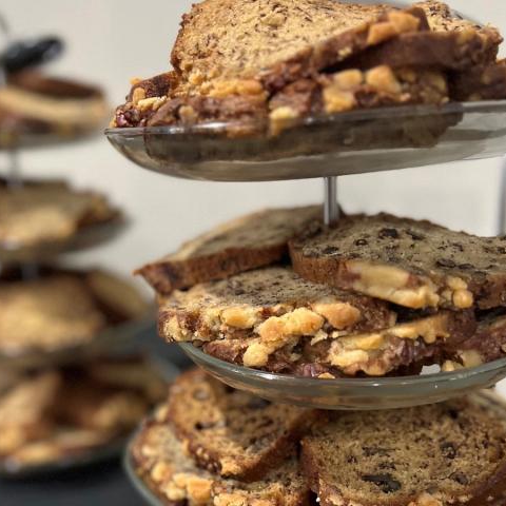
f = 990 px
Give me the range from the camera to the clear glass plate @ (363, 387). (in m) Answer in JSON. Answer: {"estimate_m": 0.422}
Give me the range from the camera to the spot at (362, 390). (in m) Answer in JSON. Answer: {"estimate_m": 0.424}
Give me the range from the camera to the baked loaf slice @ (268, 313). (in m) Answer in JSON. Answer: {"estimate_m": 0.443}
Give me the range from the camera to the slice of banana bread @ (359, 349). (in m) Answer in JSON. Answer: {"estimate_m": 0.424}
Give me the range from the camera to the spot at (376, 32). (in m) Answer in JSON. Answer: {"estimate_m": 0.392}
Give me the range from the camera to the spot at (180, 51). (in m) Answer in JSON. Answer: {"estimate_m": 0.452}
